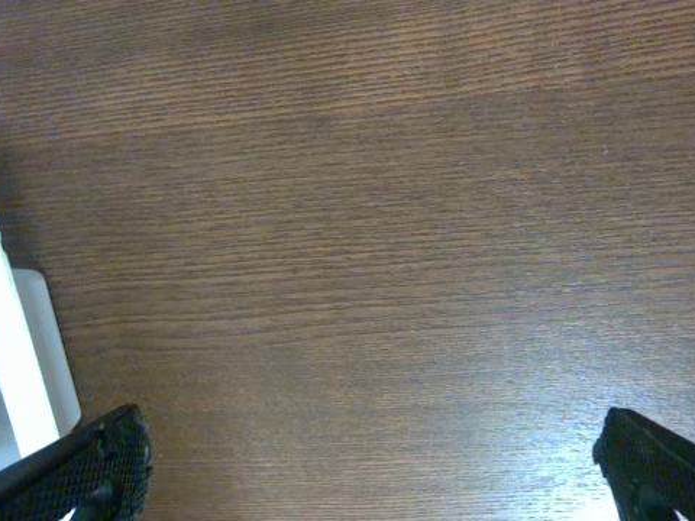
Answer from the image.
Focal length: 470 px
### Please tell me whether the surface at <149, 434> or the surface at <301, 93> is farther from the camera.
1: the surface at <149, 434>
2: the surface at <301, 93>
1

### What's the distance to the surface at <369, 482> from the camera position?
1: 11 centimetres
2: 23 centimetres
2

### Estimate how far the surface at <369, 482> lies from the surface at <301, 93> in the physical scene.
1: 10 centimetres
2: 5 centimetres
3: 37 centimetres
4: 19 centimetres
4

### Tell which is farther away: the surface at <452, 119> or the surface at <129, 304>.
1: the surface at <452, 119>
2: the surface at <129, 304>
2

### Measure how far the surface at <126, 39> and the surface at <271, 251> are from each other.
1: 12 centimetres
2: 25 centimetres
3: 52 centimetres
1

